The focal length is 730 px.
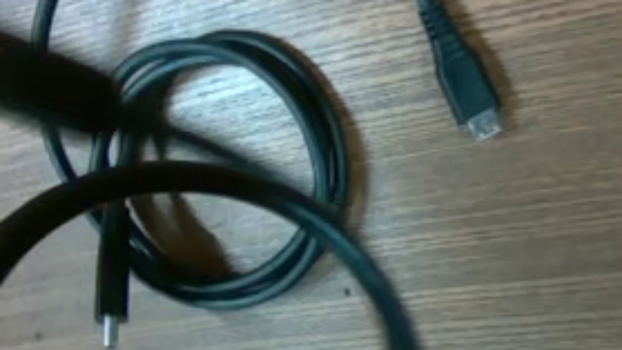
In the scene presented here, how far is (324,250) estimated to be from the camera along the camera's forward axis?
0.27 metres

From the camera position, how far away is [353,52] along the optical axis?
251mm

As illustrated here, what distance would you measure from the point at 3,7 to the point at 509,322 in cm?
22.9

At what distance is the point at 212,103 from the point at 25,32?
85mm

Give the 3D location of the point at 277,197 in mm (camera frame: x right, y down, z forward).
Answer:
(-11, 8, 271)

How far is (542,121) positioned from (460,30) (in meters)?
0.04

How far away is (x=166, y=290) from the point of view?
0.949 ft

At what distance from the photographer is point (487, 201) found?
0.773ft

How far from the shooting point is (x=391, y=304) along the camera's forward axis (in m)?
0.26

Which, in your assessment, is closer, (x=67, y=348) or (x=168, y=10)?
(x=168, y=10)

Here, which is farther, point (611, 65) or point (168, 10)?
point (168, 10)

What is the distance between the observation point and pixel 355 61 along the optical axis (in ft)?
0.82

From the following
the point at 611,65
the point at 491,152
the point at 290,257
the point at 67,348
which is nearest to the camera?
the point at 611,65

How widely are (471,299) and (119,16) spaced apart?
0.17 m

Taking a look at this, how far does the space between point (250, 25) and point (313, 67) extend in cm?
2.7

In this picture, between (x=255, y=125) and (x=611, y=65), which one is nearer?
(x=611, y=65)

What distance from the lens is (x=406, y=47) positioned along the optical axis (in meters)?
0.24

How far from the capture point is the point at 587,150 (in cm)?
21.8

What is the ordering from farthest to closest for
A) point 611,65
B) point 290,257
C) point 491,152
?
point 290,257
point 491,152
point 611,65

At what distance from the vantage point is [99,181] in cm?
29.9

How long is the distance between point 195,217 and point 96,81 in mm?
61

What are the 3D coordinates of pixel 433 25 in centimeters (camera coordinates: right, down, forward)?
(3.9, -4.7, 23.0)

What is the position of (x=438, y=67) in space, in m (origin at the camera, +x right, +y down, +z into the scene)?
(0.041, -0.034, 0.230)
